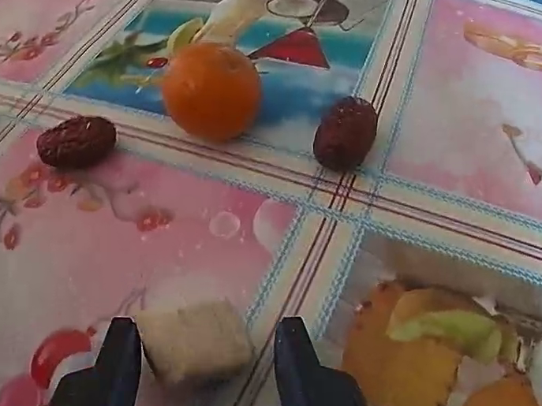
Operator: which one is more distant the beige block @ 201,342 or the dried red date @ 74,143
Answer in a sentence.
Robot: Of the two, the beige block @ 201,342 and the dried red date @ 74,143, the farther is the dried red date.
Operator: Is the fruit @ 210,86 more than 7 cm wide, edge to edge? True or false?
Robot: False.
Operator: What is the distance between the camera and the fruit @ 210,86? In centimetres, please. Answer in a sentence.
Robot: The distance between the lens and the fruit @ 210,86 is 15.9 cm.
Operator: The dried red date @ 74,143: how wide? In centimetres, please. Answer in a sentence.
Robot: The dried red date @ 74,143 has a width of 2.0 cm.
